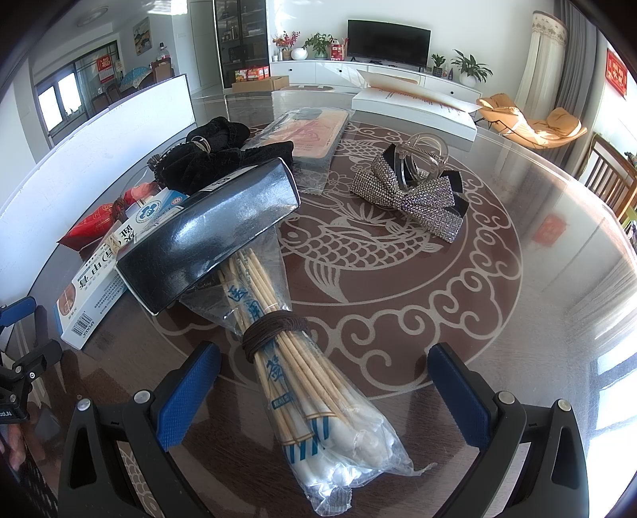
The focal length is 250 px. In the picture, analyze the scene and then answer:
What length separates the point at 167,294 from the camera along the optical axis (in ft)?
0.323

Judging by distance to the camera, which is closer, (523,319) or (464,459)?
(464,459)

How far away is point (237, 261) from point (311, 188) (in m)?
0.102

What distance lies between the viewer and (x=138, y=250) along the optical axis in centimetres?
8.5

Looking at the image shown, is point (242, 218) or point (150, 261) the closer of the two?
point (150, 261)

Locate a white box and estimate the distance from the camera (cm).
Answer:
(414,108), 29.2 cm

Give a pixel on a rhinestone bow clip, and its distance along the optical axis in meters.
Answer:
[414, 191], 0.150 meters

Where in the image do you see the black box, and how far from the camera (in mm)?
(211, 235), 106 mm

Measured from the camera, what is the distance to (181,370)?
0.259 feet

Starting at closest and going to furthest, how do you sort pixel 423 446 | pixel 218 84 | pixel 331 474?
pixel 331 474 → pixel 423 446 → pixel 218 84

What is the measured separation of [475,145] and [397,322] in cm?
32.9

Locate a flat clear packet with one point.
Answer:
(306,132)

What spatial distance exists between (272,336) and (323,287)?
0.176ft

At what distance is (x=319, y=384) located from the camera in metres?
0.075

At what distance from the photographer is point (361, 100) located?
0.316 m

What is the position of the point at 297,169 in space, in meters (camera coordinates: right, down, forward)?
(-0.021, -0.090, 0.198)

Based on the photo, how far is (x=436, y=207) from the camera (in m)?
0.148

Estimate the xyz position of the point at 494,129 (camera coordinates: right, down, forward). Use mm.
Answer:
(1315, -1102, 1285)

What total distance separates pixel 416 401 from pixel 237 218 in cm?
12.3

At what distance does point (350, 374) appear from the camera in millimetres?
108

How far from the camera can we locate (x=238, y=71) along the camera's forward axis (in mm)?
2109
